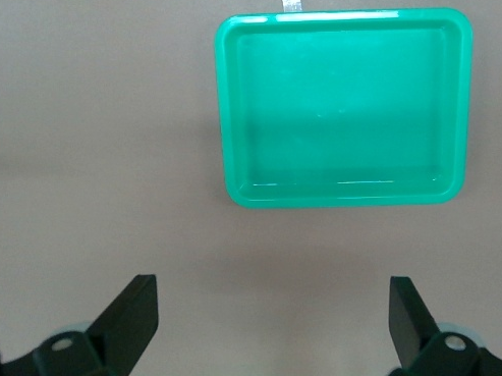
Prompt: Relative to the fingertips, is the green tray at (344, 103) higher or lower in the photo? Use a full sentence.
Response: The green tray at (344, 103) is higher in the photo.

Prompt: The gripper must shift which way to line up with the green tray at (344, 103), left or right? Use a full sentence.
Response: Compared with the jaws, the green tray at (344, 103) is off to the right.

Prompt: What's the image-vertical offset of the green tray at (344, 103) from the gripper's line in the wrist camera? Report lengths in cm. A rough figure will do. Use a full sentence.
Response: From the hand camera's perspective, the green tray at (344, 103) is offset from the gripper centerline by 7 cm up.

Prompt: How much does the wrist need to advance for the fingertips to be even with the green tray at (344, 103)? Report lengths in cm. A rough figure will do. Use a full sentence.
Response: The axial distance from the jaws to the green tray at (344, 103) is 39 cm.

